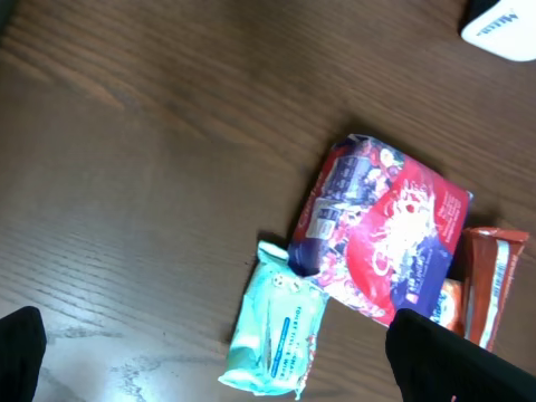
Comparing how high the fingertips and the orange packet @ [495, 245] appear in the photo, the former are lower.
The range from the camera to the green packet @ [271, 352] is 0.294 m.
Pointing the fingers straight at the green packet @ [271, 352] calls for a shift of 0.047 m right and 0.167 m down.
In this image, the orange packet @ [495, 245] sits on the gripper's right.
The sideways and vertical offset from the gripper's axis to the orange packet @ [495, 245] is 0.258 m right and 0.108 m down.
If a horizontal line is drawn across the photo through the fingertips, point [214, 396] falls below it.
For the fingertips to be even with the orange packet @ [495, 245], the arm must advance 0.208 m.
